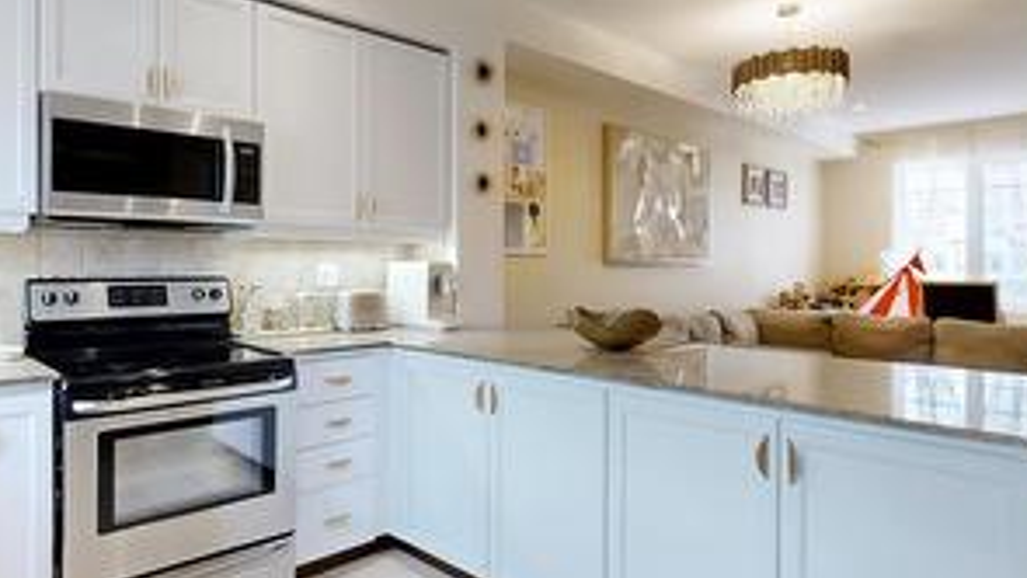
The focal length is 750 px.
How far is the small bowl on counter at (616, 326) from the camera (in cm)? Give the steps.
Edges: (570, 324), (662, 326)
Actual size ≈ 31.9 cm
Size in pixels = √((662 − 570)² + (326 − 324)²) = 92 px
Depth = focal length × actual size / size in pixels = 750 × 31.9 / 92 = 260.1 cm
